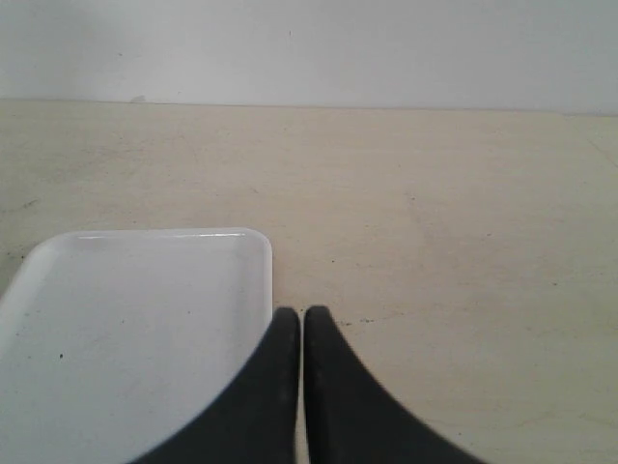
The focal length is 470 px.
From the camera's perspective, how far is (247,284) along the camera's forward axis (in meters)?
0.378

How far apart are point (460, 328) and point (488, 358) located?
2.8 centimetres

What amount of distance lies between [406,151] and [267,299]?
285 mm

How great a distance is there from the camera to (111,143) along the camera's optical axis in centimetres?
56.6

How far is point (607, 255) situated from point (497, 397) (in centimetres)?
19.8

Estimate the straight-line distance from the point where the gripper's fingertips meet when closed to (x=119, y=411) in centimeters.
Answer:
22.4

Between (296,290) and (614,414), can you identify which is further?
(296,290)

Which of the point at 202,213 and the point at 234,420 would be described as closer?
the point at 234,420

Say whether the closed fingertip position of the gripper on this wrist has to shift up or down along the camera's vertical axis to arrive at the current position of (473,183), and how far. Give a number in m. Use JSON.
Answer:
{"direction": "up", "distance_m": 0.062}

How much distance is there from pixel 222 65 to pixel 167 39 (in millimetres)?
73

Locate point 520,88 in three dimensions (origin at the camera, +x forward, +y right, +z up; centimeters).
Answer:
(63.3, 28.2, 16.2)

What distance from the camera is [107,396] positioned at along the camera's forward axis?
0.981 feet

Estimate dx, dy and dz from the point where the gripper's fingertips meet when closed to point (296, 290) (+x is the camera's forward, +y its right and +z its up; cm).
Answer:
(25.5, -0.8, -3.0)

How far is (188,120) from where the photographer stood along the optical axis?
62.1 centimetres

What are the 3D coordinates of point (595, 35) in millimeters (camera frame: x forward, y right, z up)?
(587, 352, 215)

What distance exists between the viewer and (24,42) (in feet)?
2.010

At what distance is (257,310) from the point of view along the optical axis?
0.354m

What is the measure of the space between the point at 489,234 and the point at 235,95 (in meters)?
0.384

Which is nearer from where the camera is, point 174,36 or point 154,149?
point 154,149

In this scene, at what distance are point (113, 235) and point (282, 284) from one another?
15.9 centimetres

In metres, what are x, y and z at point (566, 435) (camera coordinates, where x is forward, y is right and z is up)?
(0.284, 0.153, -0.133)

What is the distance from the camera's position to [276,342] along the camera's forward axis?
0.095 meters

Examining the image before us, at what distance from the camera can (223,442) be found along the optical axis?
0.063 meters

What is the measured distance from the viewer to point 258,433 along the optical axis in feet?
0.215

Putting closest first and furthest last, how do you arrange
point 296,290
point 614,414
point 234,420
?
point 234,420
point 614,414
point 296,290

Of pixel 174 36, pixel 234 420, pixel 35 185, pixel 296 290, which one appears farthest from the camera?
pixel 174 36

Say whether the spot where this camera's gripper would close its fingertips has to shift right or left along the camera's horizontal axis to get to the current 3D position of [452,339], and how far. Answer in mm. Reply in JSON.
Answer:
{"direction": "right", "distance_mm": 103}
